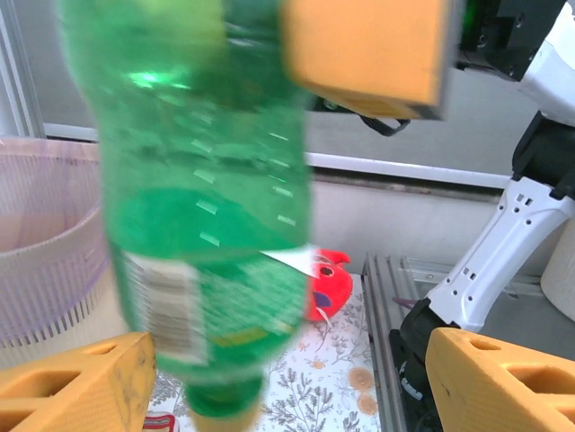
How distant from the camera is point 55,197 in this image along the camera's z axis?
0.470 meters

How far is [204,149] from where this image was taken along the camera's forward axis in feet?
0.286

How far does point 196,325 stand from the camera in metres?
0.094

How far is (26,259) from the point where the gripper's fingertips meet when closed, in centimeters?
25.5

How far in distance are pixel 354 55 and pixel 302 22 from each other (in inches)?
0.49

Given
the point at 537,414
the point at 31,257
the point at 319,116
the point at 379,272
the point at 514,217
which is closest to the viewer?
the point at 537,414

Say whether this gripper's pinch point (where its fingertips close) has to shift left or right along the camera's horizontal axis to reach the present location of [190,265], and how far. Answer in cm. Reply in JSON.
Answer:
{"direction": "left", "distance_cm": 2.5}

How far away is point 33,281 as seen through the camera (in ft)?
0.900

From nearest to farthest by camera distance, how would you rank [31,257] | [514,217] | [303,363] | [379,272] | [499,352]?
[499,352] → [31,257] → [514,217] → [303,363] → [379,272]

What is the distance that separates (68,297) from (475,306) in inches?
17.11

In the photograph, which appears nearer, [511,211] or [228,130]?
[228,130]

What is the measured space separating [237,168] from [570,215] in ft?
1.409

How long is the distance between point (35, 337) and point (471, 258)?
46.6 centimetres

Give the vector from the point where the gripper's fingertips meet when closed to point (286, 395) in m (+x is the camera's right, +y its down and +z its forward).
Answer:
(0.002, 0.218, 0.403)

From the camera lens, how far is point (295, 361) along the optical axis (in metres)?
0.547

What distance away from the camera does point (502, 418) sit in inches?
2.47

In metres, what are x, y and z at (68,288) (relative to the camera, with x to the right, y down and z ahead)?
(-0.186, 0.062, 0.304)

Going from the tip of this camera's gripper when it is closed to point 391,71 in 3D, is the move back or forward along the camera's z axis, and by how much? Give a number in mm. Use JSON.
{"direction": "back", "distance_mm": 19}

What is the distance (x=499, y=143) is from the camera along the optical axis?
27.71 inches

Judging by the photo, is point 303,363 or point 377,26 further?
point 303,363

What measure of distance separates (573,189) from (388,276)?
1.399ft

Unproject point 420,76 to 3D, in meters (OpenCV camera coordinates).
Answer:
(0.030, -0.031, 0.077)

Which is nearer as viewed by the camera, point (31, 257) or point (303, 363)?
point (31, 257)

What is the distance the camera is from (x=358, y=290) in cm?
70.6

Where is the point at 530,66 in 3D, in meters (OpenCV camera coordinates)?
(0.180, -0.109, 0.255)

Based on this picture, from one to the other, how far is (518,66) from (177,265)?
0.259 meters

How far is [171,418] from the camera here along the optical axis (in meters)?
0.400
